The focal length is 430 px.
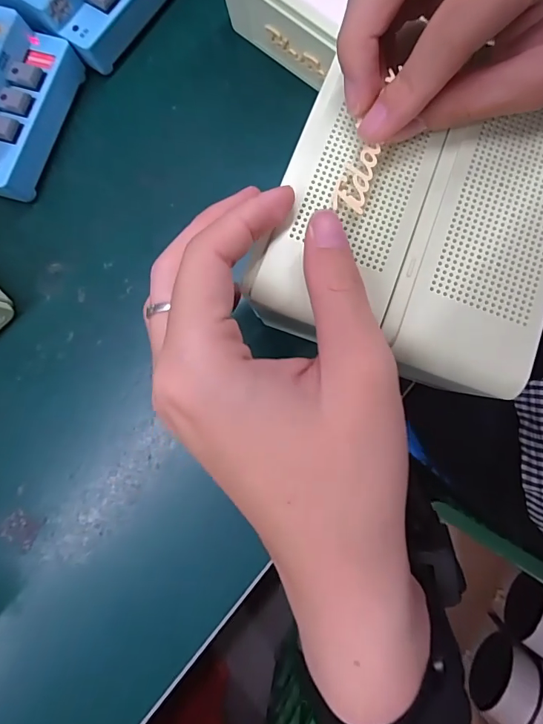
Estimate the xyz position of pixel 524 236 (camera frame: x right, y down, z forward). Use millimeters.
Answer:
(94, -48, 147)

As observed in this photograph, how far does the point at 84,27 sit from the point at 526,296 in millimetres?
292

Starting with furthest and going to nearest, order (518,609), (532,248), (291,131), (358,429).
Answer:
(518,609)
(291,131)
(532,248)
(358,429)

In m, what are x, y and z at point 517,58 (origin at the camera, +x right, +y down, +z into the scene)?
(0.081, -0.100, 0.120)

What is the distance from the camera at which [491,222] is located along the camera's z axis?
148 millimetres

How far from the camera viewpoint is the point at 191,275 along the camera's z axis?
126 mm

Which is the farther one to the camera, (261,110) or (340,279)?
(261,110)

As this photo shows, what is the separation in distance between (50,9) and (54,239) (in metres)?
0.135

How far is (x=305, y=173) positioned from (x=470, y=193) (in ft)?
0.206

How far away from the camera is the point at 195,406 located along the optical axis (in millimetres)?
122

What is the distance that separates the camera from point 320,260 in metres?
0.134

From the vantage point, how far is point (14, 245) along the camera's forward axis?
0.272 meters

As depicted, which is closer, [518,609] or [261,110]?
[261,110]

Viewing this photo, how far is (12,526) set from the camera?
0.883 feet

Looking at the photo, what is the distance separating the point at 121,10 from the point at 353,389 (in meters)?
0.279

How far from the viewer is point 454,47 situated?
0.110m

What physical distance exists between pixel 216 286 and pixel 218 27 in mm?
253

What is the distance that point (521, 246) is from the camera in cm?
14.8

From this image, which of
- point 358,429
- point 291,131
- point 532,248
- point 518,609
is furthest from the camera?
point 518,609

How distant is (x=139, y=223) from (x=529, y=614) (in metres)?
0.771

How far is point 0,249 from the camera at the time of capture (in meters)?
0.273

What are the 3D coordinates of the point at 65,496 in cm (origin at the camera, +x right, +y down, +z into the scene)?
(-11.3, 7.0, 27.0)

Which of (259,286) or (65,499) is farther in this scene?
(65,499)
